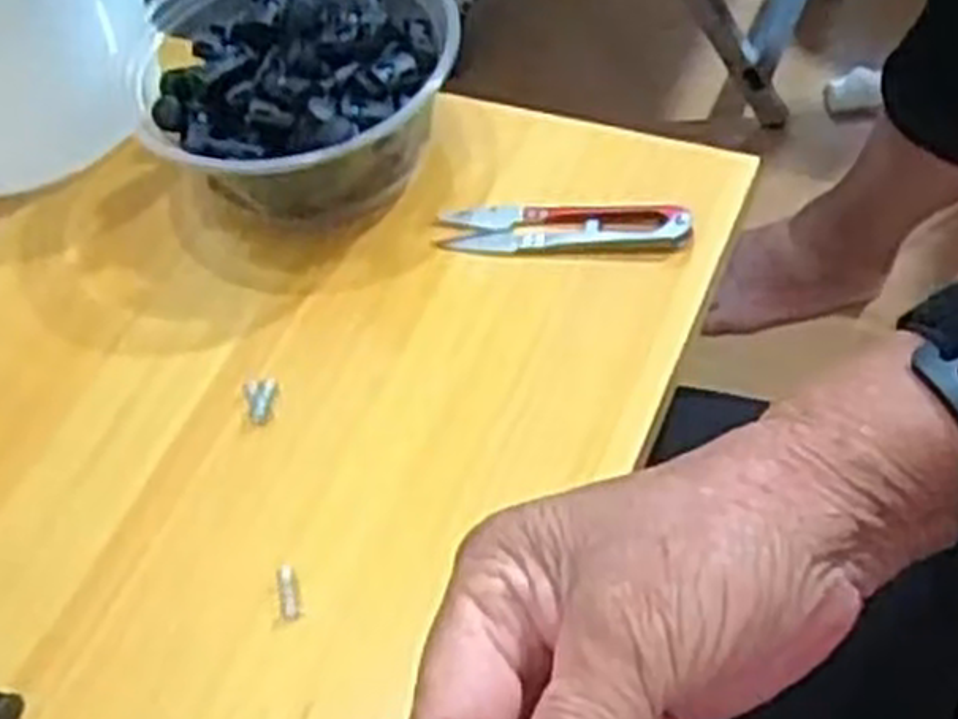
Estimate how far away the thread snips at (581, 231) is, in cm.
50.4
